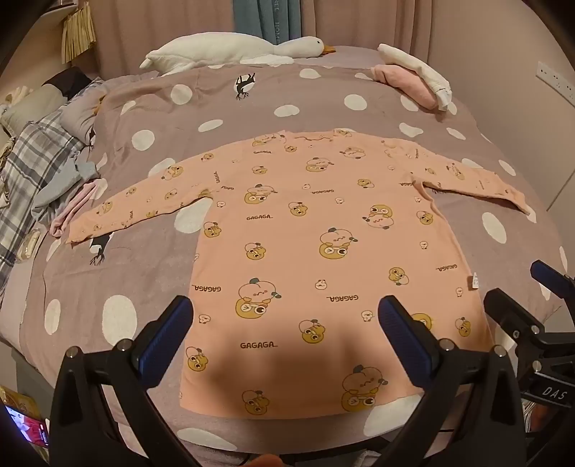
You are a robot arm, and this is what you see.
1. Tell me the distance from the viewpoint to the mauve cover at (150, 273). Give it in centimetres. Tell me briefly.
Estimated at 24.6 cm.
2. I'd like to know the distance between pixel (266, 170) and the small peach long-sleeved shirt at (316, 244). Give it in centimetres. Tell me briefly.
Just about 16.1 cm.
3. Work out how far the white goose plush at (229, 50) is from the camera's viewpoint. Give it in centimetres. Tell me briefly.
Around 54.5 cm.
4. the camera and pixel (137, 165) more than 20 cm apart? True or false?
True.
